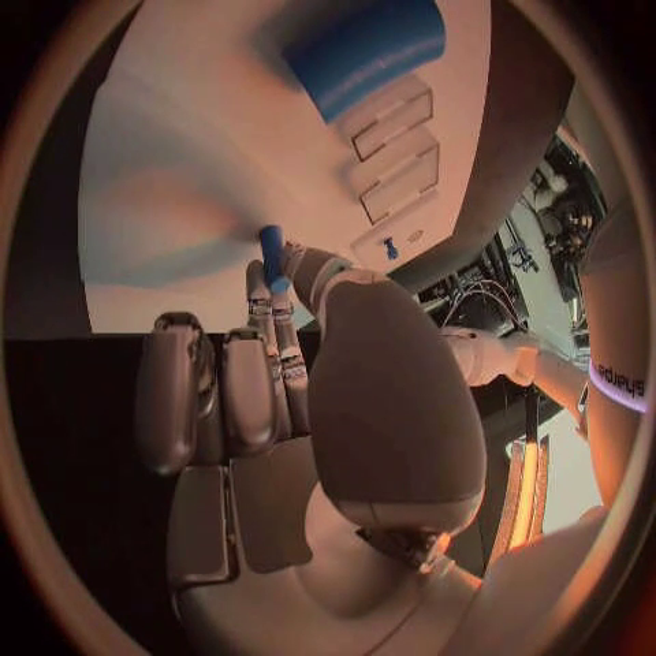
Input: How far away does point (427,279) sit from the point where this was shot (inches)? A rough figure will do. Format: JSON
Output: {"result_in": 21}
Input: Can you tell how far point (220,297) is from the camera (inches)? A rough figure will do. Format: JSON
Output: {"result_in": 7}
Input: Distance of point (193,269) from the lens (inches)? A rough figure will do. Format: JSON
Output: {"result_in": 5}
Input: which one closer to camera, point (345,217) or point (334,196)? Format: JSON
Output: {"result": "point (334,196)"}
Input: Point (443,176) and point (427,279): distance (inches)? A rough figure will do. Format: JSON
Output: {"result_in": 17}
Input: Let me know the depth of point (421,230). (in inches) A rough figure will do. Format: JSON
Output: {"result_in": 9}
